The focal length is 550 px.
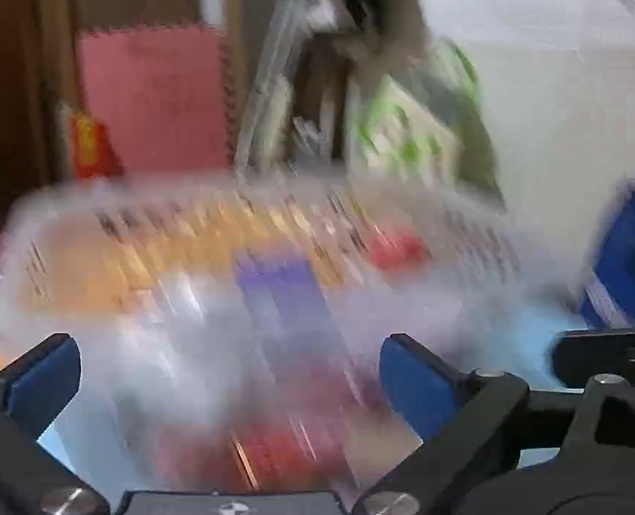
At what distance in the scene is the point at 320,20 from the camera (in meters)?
1.423

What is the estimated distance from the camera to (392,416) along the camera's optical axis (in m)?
0.267

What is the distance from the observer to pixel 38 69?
2.109 metres

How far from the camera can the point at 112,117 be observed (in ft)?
8.272

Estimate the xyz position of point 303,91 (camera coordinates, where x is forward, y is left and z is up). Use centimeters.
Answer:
(182.4, 4.1, 56.8)

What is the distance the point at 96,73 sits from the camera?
242.0 centimetres

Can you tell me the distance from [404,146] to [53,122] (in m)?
1.864

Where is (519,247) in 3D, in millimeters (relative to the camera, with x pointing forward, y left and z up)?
(309, -120, 4)

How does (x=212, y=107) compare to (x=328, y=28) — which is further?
(x=212, y=107)

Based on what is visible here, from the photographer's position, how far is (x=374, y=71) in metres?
1.484

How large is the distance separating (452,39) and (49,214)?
3.499ft

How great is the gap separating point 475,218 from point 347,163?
1.304 meters

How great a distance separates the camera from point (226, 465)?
0.236m

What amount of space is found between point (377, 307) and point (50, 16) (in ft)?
8.518

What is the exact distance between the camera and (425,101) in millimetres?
1126

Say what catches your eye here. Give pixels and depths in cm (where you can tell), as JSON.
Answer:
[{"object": "light blue table", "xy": [543, 321], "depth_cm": 47.2}, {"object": "clear plastic basket", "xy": [258, 255]}]

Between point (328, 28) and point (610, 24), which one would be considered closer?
point (610, 24)

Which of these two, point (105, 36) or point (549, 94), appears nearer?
point (549, 94)
